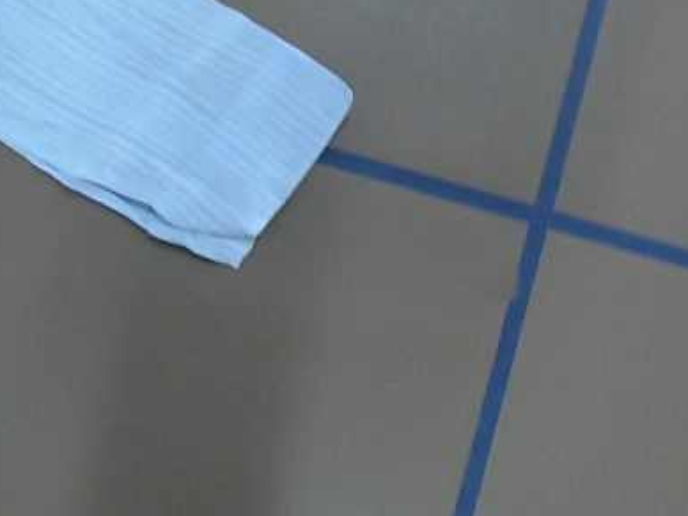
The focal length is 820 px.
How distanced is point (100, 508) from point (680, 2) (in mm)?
398

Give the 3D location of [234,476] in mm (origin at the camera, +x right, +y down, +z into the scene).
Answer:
(-54, 109, 410)

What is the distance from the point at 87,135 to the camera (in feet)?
1.403

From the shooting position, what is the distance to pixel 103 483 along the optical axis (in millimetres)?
409

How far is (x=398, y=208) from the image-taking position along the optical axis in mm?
424

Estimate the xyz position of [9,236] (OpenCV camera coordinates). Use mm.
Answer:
(-169, -11, 424)

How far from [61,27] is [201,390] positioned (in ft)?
0.663

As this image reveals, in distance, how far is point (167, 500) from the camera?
1.340 feet

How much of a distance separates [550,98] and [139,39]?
0.218m

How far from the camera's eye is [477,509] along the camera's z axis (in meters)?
0.408

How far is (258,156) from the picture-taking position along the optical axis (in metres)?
0.427

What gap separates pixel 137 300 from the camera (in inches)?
16.48

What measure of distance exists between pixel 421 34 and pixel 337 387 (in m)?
0.191

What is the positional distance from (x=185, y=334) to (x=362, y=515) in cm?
12.7

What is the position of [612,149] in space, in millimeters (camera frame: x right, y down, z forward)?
(141, -57, 426)

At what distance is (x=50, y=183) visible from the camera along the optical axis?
0.428 metres

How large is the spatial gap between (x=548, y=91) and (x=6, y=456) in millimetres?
332

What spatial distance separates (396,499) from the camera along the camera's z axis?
1.340 feet
